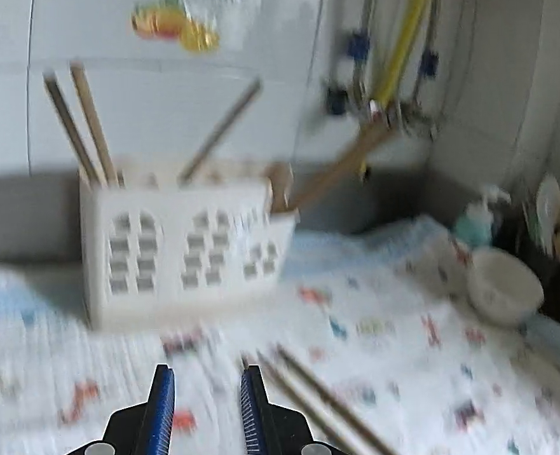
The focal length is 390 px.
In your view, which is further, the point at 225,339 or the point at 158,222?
the point at 225,339

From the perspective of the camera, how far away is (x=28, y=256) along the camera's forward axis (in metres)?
0.346

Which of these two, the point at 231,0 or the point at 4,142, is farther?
the point at 231,0

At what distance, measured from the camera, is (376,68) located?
0.542m

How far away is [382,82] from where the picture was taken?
1.787ft

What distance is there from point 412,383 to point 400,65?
0.422 m

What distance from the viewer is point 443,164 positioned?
0.692 meters

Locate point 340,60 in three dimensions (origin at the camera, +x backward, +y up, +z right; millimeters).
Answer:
(-501, 230, 90)

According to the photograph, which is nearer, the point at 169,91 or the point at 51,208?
the point at 51,208

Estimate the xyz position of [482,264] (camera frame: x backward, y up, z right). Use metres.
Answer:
(-0.526, -0.044, 0.304)

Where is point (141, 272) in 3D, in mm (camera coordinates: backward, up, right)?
(-302, -35, -112)

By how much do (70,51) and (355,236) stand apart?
1.605ft

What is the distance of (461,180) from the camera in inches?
26.10

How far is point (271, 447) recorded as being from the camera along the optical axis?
75 millimetres

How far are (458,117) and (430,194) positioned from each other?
0.511ft

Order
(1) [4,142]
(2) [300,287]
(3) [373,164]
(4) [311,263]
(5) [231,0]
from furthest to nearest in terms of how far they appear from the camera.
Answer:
(3) [373,164] → (4) [311,263] → (2) [300,287] → (5) [231,0] → (1) [4,142]

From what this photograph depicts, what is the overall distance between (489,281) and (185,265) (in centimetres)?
45.1

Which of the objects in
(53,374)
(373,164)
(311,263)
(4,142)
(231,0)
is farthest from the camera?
(373,164)

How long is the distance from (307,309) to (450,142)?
1.502 feet

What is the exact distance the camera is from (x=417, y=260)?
1.902 feet

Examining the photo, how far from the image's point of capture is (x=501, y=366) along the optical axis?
40.2cm

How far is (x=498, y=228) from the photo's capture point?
58.7 cm

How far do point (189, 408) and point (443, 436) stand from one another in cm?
22.6
